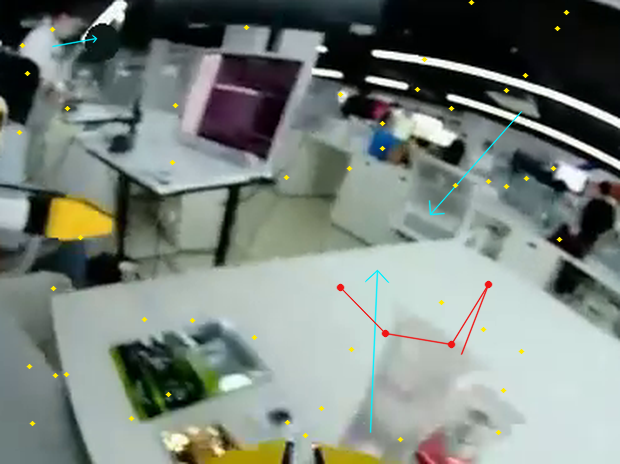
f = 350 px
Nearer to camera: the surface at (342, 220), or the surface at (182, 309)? surface at (182, 309)
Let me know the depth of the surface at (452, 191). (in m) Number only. 1.98
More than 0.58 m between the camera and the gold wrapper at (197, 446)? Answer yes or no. No
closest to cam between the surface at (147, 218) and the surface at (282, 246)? surface at (147, 218)
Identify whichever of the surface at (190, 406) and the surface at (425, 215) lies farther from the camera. surface at (425, 215)
